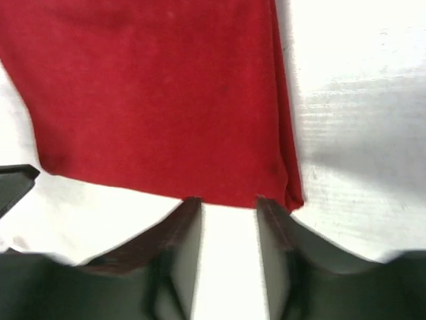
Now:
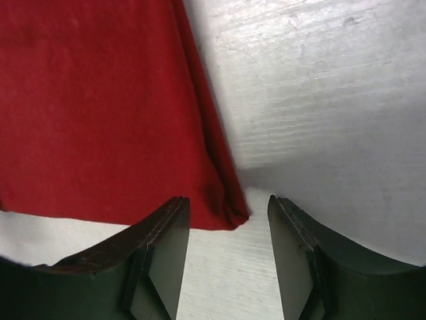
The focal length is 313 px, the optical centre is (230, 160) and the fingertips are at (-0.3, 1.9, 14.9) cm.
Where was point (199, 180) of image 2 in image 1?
[267, 169]
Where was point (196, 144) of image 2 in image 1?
[268, 135]
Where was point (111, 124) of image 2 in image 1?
[183, 108]
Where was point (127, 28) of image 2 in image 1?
[222, 27]
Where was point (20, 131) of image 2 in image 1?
[83, 104]
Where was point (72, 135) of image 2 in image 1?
[143, 115]
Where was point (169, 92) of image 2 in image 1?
[251, 87]
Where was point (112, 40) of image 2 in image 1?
[205, 35]
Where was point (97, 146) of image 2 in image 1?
[165, 126]
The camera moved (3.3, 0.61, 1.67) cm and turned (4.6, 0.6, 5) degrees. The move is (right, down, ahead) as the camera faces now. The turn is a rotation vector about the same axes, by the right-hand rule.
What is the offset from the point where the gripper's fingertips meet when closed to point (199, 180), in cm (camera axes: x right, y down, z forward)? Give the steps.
Match in image 1: (267, 169)
Lens distortion: small
With the camera's turn undone = (267, 169) rotated by (-4.6, -0.6, -5) degrees = (266, 191)
Parallax in x = 266 − 199 = 67 px
Pixels from centre = 266 − 230 = 36 px
Depth = (focal length × move right − pixels from centre × move ahead) ÷ parallax = (313 × 3.3 − 36 × 1.67) ÷ 67 = (1032.9 − 60.12) ÷ 67 = 972.78 ÷ 67 = 14.5 cm
Right of the camera = (x − centre x) × depth ÷ focal length = (199 − 230) × 14.5 ÷ 313 = -1.4 cm
Down from the camera = (y − centre y) × depth ÷ focal length = (180 − 160) × 14.5 ÷ 313 = 0.9 cm
Offset = (right, down, depth) − fingertips = (-1.4, 0.9, 14.5) − (-0.3, 1.9, 14.9) = (-1.1, -1.0, -0.4) cm
Would closing now pinch that exact spot? yes
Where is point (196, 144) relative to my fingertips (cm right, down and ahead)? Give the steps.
Match in image 1: (268, 135)
Lens distortion: small
With the camera's turn undone = (268, 135) rotated by (-4.6, -0.6, -5) degrees = (263, 157)
Parallax in x = 263 − 196 = 67 px
Pixels from centre = 263 − 230 = 33 px
Depth = (focal length × move right − pixels from centre × move ahead) ÷ parallax = (313 × 3.3 − 33 × 1.67) ÷ 67 = (1032.9 − 55.11) ÷ 67 = 977.79 ÷ 67 = 14.6 cm
Right of the camera = (x − centre x) × depth ÷ focal length = (196 − 230) × 14.6 ÷ 313 = -1.6 cm
Down from the camera = (y − centre y) × depth ÷ focal length = (144 − 160) × 14.6 ÷ 313 = -0.7 cm
Offset = (right, down, depth) − fingertips = (-1.6, -0.7, 14.6) − (-0.3, 1.9, 14.9) = (-1.3, -2.6, -0.3) cm
Would closing now pinch that exact spot? no
